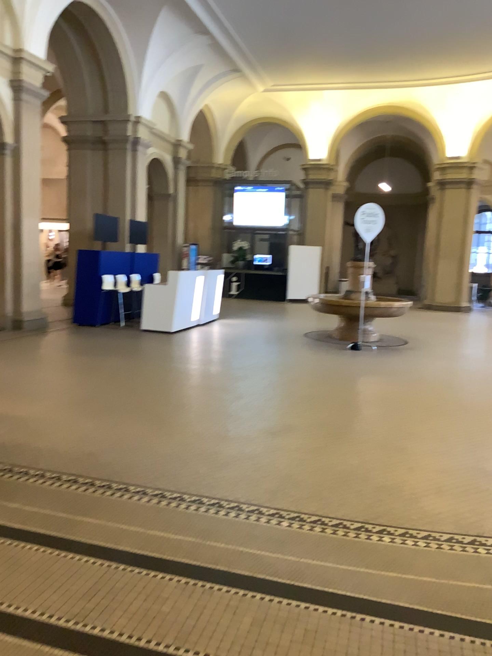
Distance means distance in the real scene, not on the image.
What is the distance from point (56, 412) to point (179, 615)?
2.88 meters

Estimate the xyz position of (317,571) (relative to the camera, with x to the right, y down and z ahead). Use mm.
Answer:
(354, 1220, 2658)

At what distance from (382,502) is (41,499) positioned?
2098mm

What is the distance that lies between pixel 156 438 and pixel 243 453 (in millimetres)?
739

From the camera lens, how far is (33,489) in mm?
3398

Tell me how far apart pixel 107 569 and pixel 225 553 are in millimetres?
584

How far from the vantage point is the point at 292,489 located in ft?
11.8

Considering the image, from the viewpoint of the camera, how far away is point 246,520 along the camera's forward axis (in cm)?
315

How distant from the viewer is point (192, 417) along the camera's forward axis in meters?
4.94

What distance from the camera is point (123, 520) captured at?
3.07m

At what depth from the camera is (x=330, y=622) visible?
2.30 metres

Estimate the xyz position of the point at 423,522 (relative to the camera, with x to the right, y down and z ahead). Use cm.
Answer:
(104, 118, 320)

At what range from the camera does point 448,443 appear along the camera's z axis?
15.0 ft

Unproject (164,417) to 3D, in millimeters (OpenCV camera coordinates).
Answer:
(-724, 867, 4883)

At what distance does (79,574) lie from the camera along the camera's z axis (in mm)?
2543

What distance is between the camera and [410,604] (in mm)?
2436
